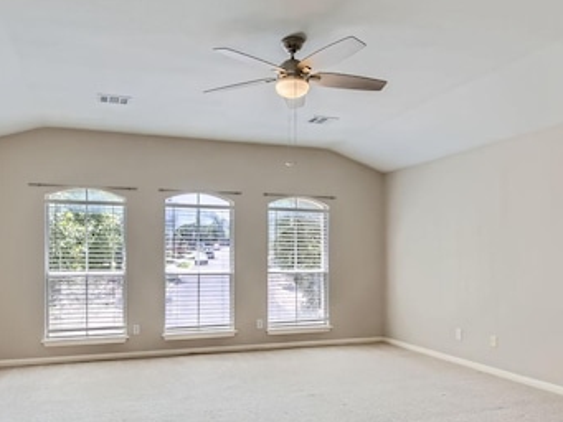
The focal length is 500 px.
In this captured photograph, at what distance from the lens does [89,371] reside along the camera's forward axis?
5.24 metres

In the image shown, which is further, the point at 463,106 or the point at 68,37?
the point at 463,106

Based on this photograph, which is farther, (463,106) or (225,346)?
(225,346)

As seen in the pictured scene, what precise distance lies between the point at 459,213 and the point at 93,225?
4.49 metres

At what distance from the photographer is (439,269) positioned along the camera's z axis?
647 cm

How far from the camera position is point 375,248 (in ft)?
24.6

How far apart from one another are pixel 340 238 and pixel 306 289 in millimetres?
905

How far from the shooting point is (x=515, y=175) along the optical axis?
5502 mm

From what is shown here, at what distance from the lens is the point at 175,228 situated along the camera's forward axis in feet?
20.8

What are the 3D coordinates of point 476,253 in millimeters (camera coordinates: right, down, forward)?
(2254, 519, 5933)

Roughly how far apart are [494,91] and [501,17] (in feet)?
4.61

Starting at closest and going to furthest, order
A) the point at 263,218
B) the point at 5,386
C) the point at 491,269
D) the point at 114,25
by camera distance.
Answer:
1. the point at 114,25
2. the point at 5,386
3. the point at 491,269
4. the point at 263,218

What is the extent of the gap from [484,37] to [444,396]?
306 centimetres

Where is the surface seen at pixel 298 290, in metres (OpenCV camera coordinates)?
(0.22, 1.16, 6.99)

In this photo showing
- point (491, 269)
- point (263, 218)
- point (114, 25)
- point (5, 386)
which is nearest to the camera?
point (114, 25)

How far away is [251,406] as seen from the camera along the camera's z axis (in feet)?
13.7

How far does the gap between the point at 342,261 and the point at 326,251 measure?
291mm

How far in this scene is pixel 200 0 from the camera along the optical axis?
3.19 meters

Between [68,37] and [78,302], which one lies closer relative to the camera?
[68,37]

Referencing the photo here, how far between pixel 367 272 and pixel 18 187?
15.9 feet

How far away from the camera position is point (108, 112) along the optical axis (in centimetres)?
540

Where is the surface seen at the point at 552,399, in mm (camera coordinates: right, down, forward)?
(2458, 1741, 4549)

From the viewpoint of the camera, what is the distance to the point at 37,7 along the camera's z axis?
317cm
